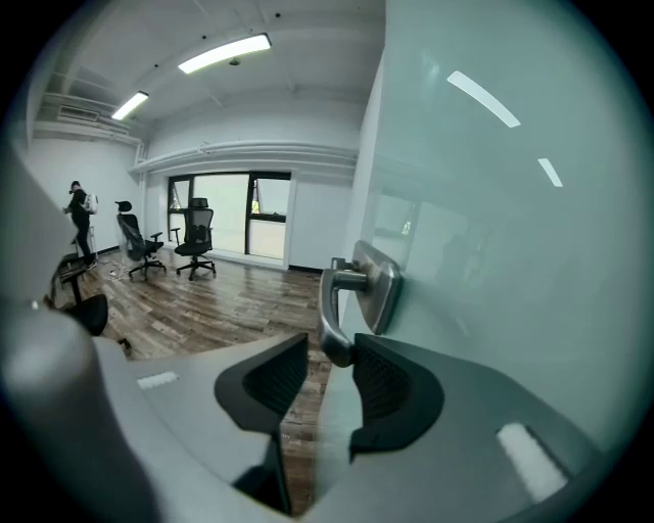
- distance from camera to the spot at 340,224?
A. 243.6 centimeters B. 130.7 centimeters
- A
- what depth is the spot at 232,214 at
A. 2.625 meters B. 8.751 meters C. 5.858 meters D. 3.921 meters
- A
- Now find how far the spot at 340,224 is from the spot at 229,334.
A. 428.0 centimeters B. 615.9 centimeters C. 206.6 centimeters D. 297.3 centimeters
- C
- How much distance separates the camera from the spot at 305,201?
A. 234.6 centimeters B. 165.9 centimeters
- A
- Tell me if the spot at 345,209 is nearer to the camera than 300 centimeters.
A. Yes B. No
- A
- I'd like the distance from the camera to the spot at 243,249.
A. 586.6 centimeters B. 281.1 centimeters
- B
